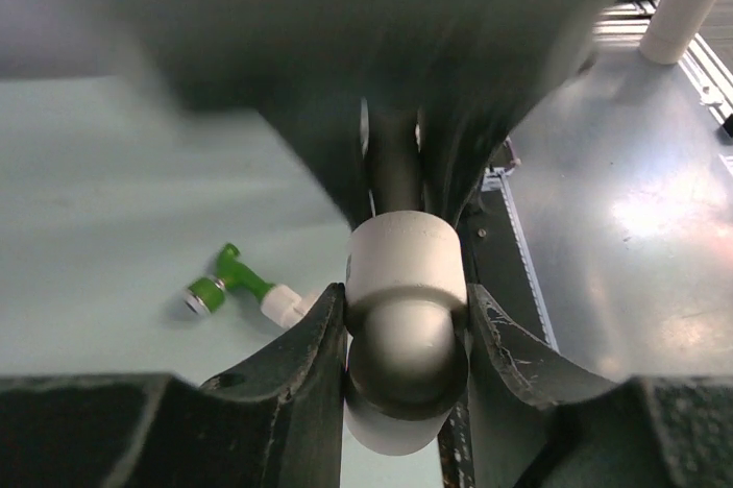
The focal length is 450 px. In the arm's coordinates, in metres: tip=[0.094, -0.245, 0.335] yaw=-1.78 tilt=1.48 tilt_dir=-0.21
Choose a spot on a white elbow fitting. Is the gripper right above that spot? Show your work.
White elbow fitting: pixel (406, 279)
Going straight down, the gripper lands at: (413, 292)
Gap right in the image ≈ -0.003 m
Gap up in the image ≈ -0.011 m, ignoring height (the point only appears above the landing spot because of the viewpoint)
Image right, in the arm's axes = (cos(yaw), sin(yaw)) = (cos(-1.78), sin(-1.78)) = (-0.208, -0.978)
Image up, in the arm's axes = (-sin(yaw), cos(yaw)) = (0.978, -0.208)
Move = gap right × image right + gap up × image up = -0.003 × (-0.208, -0.978) + (-0.011) × (0.978, -0.208) = (-0.010, 0.005) m
New position = tip + move = (0.094, -0.245) + (-0.010, 0.005) = (0.084, -0.240) m
Length of the move = √((-0.010)² + 0.005²) = 0.011 m
Lined up (within 0.02 m)? 0.011 < 0.02, so yes
